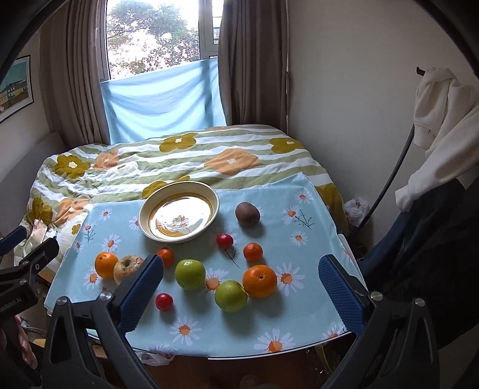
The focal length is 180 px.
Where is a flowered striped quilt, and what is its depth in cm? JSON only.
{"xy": [186, 156], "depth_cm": 102.8}
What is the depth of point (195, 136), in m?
1.180
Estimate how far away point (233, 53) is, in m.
1.085
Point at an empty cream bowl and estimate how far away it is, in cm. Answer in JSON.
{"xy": [179, 211], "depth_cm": 43.8}
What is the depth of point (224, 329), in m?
0.245
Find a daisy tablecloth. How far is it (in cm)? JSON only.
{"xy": [227, 332], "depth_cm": 24.1}
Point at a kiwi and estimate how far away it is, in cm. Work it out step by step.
Location: (247, 214)
Opposite edges: (242, 202), (253, 226)
Apparent size = sqrt((253 - 242)^2 + (226 - 202)^2) = 26 px
Actual size ≈ 6.0 cm
Depth = focal length * actual size / apparent size = 180 * 6.0 / 26 = 41.5 cm
